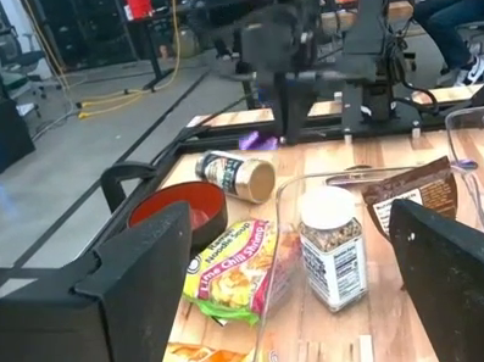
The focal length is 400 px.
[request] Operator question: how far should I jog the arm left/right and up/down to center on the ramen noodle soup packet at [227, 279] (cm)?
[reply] 4 left, 19 down
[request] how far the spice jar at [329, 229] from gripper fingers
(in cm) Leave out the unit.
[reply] 22
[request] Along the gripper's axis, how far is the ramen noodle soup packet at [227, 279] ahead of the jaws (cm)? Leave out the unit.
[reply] 21
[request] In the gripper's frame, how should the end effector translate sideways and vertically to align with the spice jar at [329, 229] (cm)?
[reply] 4 right, 12 down
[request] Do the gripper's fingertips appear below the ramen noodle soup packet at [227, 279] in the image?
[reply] no
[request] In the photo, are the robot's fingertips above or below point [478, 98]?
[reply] below
